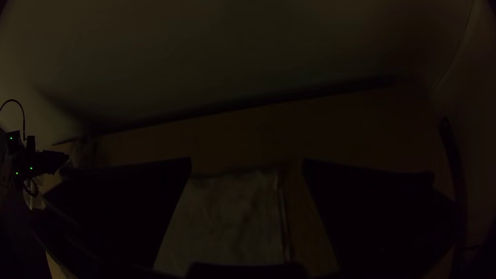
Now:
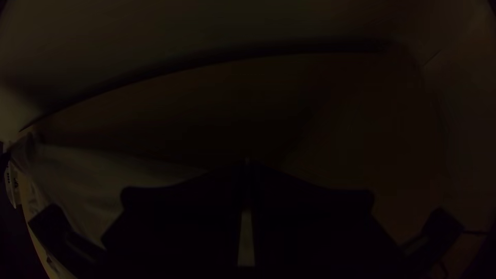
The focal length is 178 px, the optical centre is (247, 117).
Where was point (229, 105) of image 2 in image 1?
[258, 139]
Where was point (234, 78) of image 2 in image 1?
[263, 119]
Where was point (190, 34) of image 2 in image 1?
[229, 85]
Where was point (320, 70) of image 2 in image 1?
[328, 109]
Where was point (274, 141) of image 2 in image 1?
[292, 164]
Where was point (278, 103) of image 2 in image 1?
[295, 136]
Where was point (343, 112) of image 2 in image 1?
[347, 141]
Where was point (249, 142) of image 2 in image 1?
[273, 166]
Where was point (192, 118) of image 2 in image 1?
[231, 147]
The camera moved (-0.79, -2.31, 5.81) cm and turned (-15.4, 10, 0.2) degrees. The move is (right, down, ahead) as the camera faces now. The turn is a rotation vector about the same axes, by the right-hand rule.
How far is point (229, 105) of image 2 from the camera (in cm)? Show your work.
Same point in image 1: (258, 139)
Lens distortion: small
Without the rotation = (258, 139) rotated by (15.4, -10, -0.2) degrees = (227, 91)
Shift in y = 91 − 105 = -14 px
Pixels from centre = 91 − 117 = -26 px
Depth = (focal length × move down − pixels from centre × move ahead) ÷ shift = (178 × (-2.31) − (-26) × 5.81) ÷ (-14) = (-411.18 − (-151.06)) ÷ (-14) = -260.12 ÷ (-14) = 18.6 cm
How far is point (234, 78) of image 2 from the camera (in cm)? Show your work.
Same point in image 1: (263, 119)
Lens distortion: small
Without the rotation = (263, 119) rotated by (15.4, -10, -0.2) degrees = (232, 70)
Shift in y = 70 − 78 = -8 px, too small to triangulate
Depth ≈ 18.3 cm
